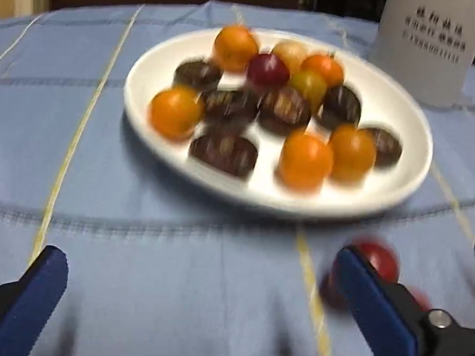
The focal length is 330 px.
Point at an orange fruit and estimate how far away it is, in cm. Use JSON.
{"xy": [305, 164], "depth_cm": 19.4}
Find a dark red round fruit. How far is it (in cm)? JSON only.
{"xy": [266, 71], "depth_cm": 27.4}
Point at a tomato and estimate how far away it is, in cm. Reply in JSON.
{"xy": [353, 147], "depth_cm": 20.4}
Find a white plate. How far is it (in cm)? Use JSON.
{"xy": [386, 105], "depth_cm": 28.2}
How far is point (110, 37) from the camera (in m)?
0.392
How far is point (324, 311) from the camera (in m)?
0.157
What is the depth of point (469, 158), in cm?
26.8
